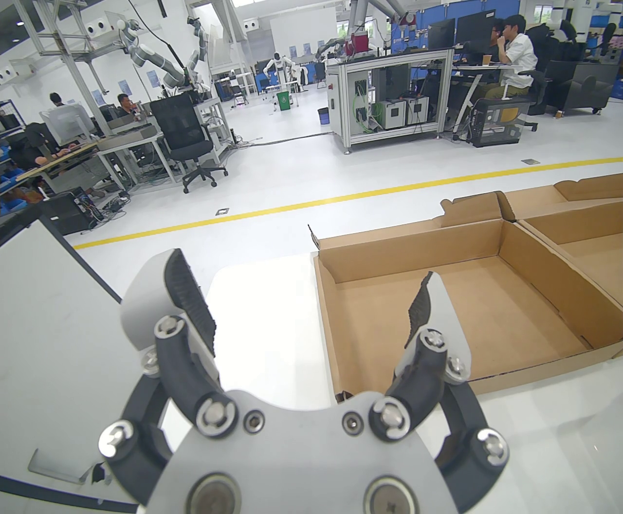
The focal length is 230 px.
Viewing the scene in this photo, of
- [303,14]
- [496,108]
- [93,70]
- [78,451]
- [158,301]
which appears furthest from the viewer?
[303,14]

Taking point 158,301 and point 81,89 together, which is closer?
point 158,301

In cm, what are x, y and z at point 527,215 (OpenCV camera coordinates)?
(36.9, -7.4, 36.2)

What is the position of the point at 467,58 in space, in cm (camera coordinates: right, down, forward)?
(198.0, -244.8, 258.7)

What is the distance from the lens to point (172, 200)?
9.337ft

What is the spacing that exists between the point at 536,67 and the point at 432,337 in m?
4.265

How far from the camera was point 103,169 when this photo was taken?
328.0 cm

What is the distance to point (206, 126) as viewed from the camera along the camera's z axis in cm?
312.3

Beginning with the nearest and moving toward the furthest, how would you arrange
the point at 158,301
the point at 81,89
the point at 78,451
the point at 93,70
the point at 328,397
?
the point at 158,301 → the point at 328,397 → the point at 78,451 → the point at 81,89 → the point at 93,70

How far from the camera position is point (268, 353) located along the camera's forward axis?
34.4 centimetres

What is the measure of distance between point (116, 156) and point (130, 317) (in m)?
4.542

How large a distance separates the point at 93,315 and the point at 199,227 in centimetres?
189.0

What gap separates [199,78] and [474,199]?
4810 mm

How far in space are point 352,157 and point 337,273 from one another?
284.7cm

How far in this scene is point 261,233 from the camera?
1953mm

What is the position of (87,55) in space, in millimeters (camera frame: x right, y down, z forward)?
(-3311, -3142, 3131)

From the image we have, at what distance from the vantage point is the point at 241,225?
2104 mm

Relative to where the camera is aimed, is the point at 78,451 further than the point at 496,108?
No

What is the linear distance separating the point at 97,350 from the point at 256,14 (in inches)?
280.65

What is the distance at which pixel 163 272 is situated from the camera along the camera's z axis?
0.091 meters

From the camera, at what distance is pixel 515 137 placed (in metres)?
2.502

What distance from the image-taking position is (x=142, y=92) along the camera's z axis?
3797 millimetres

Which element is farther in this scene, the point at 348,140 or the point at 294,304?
the point at 348,140
